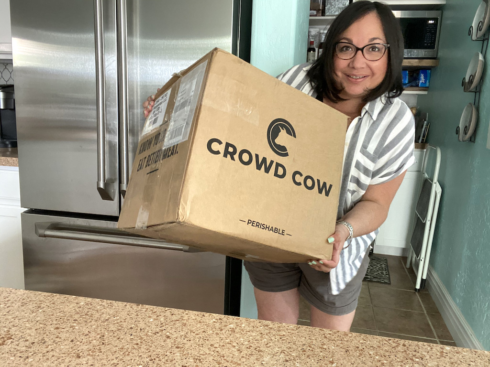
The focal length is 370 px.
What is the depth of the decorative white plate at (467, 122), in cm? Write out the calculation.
Edge pixels: (473, 103), (461, 141)
Actual size: about 22.0 cm
Size in pixels = sqrt((473 - 461)^2 + (141 - 103)^2) = 40 px
Depth = focal length * actual size / size in pixels = 370 * 22.0 / 40 = 203.5 cm
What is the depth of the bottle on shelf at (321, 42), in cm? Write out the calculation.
Edge pixels: (326, 26), (317, 56)
Actual size: about 26.5 cm
Size in pixels = sqrt((326 - 317)^2 + (56 - 26)^2) = 31 px
Depth = focal length * actual size / size in pixels = 370 * 26.5 / 31 = 316.3 cm
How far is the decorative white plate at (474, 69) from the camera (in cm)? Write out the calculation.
Edge pixels: (481, 52), (465, 92)
Actual size: about 22.1 cm
Size in pixels = sqrt((481 - 465)^2 + (92 - 52)^2) = 43 px
Depth = focal length * actual size / size in pixels = 370 * 22.1 / 43 = 190.2 cm
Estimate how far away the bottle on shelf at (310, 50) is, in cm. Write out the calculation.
Edge pixels: (312, 40), (310, 62)
Actual size: about 18.9 cm
Size in pixels = sqrt((312 - 310)^2 + (62 - 40)^2) = 22 px
Depth = focal length * actual size / size in pixels = 370 * 18.9 / 22 = 317.9 cm
